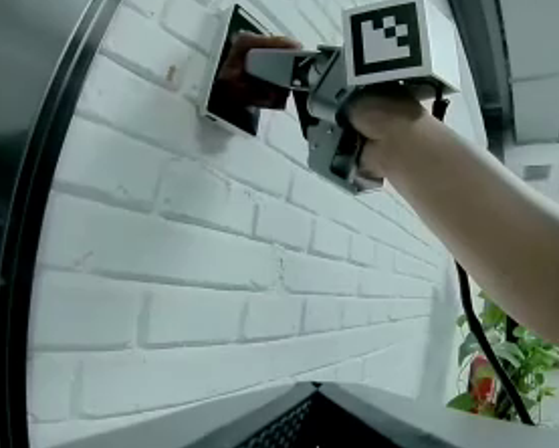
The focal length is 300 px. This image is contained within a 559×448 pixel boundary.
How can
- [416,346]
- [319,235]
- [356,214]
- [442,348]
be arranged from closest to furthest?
[319,235] < [356,214] < [416,346] < [442,348]

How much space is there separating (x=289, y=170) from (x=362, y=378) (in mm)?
496

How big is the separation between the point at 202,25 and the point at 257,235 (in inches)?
10.46

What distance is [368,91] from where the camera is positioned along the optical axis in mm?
224

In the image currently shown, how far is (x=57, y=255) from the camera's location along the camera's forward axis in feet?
0.736

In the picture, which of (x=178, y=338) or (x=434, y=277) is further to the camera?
(x=434, y=277)

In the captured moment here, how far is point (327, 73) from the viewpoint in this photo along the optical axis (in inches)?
8.85

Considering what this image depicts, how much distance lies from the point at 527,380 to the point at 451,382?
627 mm

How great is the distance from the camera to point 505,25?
178.7 cm

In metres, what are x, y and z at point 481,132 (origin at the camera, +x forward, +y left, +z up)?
(2.620, -2.007, 0.960)

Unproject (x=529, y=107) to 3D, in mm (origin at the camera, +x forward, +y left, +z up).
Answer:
(2623, -2730, 1345)

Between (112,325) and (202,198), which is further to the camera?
(202,198)

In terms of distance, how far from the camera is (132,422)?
0.256 m

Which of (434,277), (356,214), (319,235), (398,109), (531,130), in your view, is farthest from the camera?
(531,130)

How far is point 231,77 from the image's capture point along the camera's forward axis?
31.3 cm

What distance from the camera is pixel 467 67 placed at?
1.874m

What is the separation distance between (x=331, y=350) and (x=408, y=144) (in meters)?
0.425

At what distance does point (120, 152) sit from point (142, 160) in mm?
23

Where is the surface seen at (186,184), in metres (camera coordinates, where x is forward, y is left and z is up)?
(0.319, 0.098, 0.042)

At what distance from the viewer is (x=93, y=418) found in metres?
0.230

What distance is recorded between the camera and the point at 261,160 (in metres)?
0.401

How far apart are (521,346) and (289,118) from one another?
1.304m

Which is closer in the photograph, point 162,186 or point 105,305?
point 105,305
